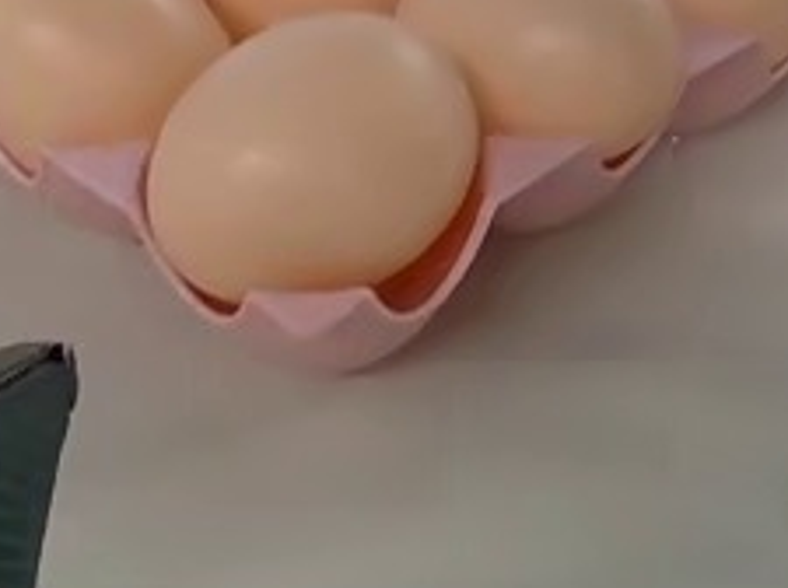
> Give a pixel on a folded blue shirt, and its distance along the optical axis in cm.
no folded blue shirt visible
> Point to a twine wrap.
twine wrap not found
> Determine the physical width of the eggs at pixel <313, 152>. Use cm.
4.3
